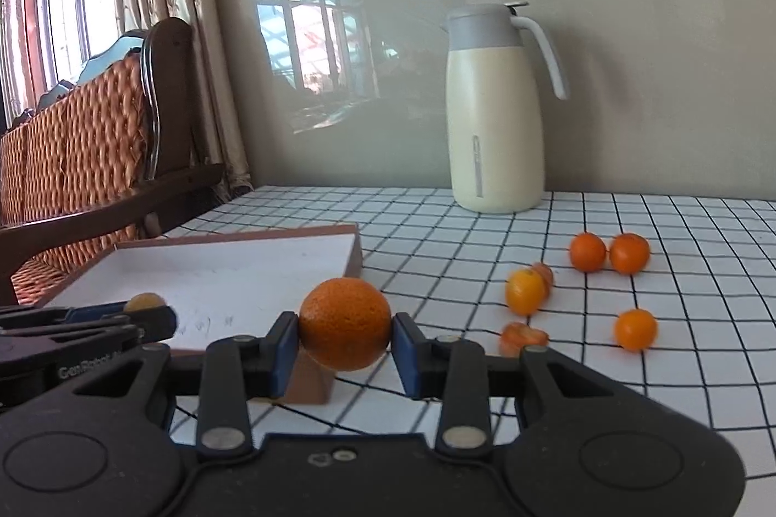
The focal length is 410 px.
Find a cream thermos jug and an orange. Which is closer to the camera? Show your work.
Cream thermos jug: pixel (494, 117), depth: about 48.0 cm
Orange: pixel (344, 313), depth: about 12.9 cm
Compare the depths: 12.9 < 48.0
Answer: orange
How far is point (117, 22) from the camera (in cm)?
86.2
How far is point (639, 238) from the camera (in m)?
0.32
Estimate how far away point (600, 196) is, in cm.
51.8
